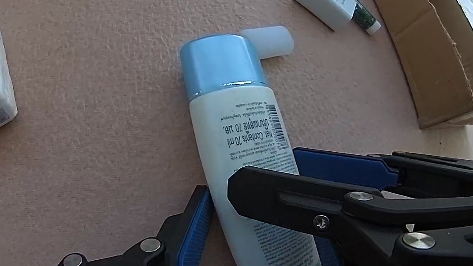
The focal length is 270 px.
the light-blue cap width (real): 3.7 centimetres.
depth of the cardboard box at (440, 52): 20.7 centimetres.
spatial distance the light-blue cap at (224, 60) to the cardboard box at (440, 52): 20.5 centimetres.
